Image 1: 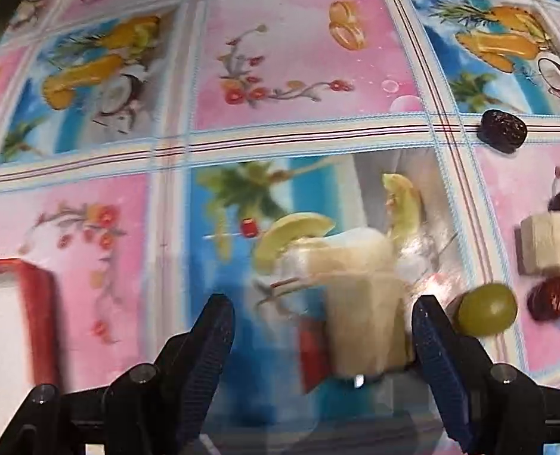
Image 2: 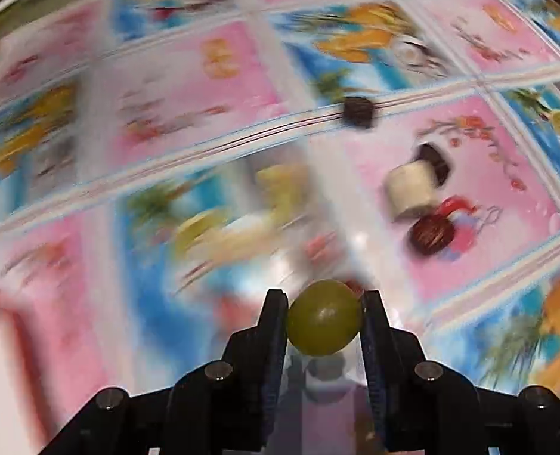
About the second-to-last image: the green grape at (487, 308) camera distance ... 12.8 centimetres.
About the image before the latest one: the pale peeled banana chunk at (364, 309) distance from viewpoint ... 12.7 centimetres.
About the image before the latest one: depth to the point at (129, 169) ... 18.3 centimetres.
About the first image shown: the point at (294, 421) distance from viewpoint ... 13.7 centimetres.
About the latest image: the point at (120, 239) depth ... 20.5 centimetres.
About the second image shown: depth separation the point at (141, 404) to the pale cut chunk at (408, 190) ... 11.1 centimetres.
